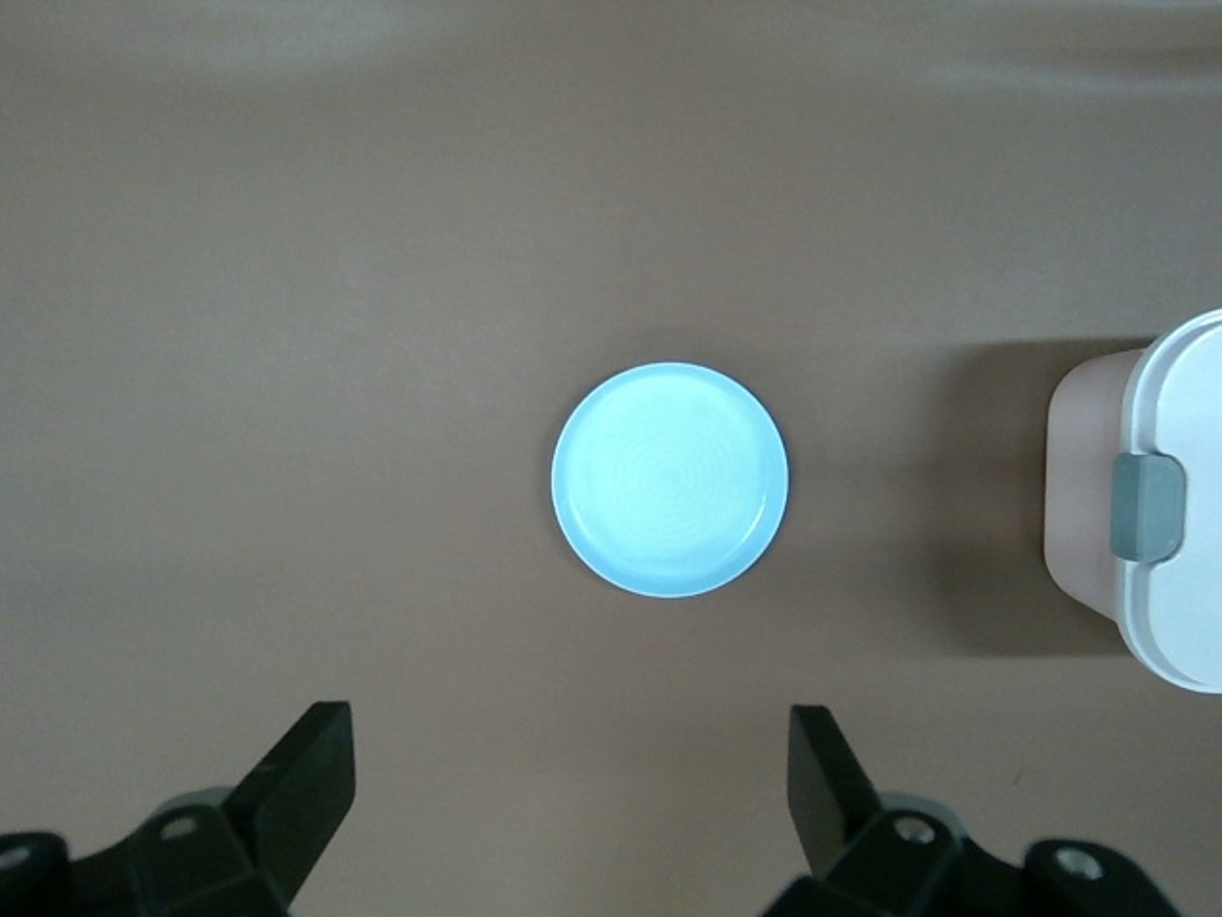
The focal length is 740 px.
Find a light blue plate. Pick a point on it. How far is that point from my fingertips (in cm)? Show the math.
Where the fingertips would meet: pixel (570, 746), depth ≈ 16.4 cm
Light blue plate: pixel (669, 467), depth ≈ 59.4 cm
Ahead = object depth − fingertip depth = 59.4 − 16.4 = 43.0 cm
Right of the fingertips ≈ 5.2 cm
Down from the fingertips ≈ -6.2 cm
Distance = √(ahead² + right² + down²) = √(43.0² + 5.2² + (-6.2)²) = 43.8 cm
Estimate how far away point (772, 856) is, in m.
0.629
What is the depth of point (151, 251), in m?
0.591
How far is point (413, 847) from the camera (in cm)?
63.3
